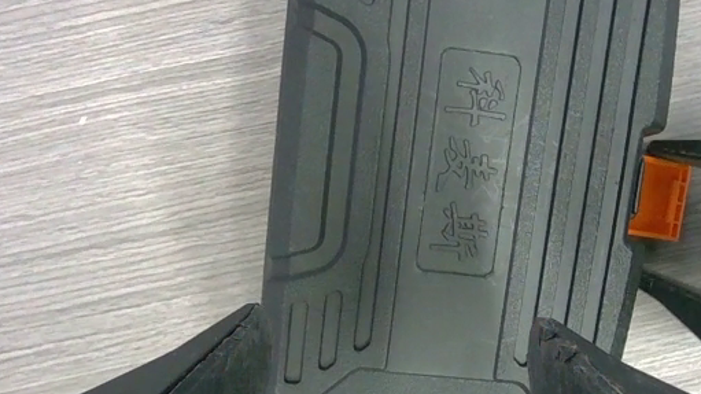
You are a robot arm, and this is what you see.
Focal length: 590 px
Tell me which way, left or right, the TCP should go for the tool kit at (458, 170).
right

right of the claw: the latch at (657, 198)? (Y/N)
Y

Question for the scene: gripper goes 6 centimeters ahead in its facing direction — is the tool kit at (458, 170) still beyond it? (Y/N)
Y

how far forward along the gripper's axis is the latch at (657, 198) relative to the finger tips
Measure in cm.
8.3 centimeters

